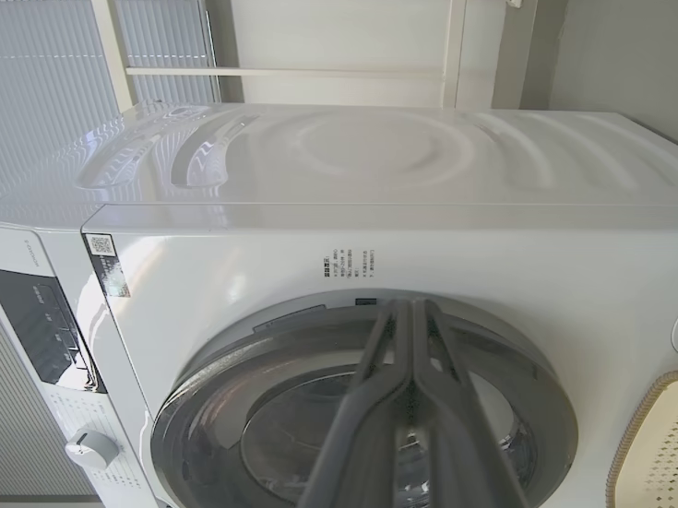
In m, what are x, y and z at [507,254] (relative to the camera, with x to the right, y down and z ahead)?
(0.144, 0.001, 0.370)

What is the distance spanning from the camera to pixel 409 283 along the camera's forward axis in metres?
0.40

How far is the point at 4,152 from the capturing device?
3.991ft

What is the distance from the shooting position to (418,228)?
0.37 m

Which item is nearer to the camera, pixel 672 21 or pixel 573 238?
pixel 573 238

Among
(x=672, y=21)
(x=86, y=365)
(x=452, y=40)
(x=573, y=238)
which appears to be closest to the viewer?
(x=573, y=238)

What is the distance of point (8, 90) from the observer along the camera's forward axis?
1137 mm

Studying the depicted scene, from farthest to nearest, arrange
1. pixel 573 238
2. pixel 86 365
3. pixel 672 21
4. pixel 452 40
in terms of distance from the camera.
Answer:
pixel 452 40 → pixel 672 21 → pixel 86 365 → pixel 573 238

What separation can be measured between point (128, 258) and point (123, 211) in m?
0.04

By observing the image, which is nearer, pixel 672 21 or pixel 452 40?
pixel 672 21

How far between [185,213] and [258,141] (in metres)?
0.16

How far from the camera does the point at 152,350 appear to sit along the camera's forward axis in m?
0.45

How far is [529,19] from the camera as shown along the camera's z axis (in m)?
0.89

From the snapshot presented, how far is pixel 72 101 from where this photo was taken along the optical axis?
114.6 cm

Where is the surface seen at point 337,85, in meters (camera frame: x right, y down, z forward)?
(-0.004, -0.404, 1.070)

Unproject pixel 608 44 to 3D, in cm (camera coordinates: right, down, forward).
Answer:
(48.6, -38.0, 74.1)

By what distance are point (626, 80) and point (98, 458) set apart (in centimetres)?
91.7

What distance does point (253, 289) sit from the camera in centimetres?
40.8

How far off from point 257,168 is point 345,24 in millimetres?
690

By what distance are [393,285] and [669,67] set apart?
546 millimetres

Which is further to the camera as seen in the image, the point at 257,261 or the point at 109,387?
the point at 109,387

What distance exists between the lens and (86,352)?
1.494ft

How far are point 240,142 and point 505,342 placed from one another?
14.02 inches
